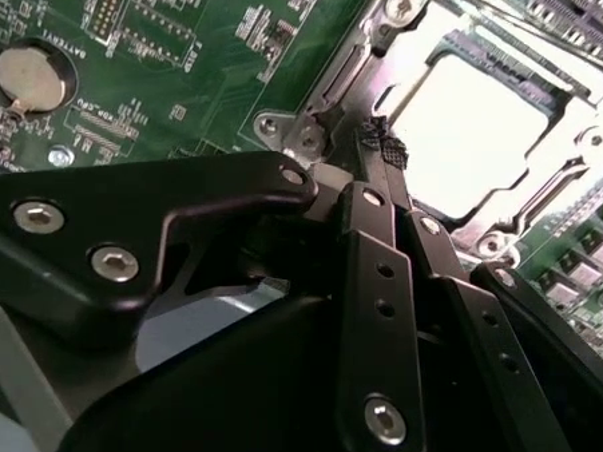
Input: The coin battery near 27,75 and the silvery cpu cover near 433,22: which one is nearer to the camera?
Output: The silvery cpu cover.
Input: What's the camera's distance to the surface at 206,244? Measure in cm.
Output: 9.8 cm.
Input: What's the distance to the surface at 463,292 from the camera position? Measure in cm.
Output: 9.7 cm.
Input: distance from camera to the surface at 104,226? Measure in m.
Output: 0.078 m.
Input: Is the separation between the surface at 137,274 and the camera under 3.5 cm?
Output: No.
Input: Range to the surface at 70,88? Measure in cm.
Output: 15.8 cm.
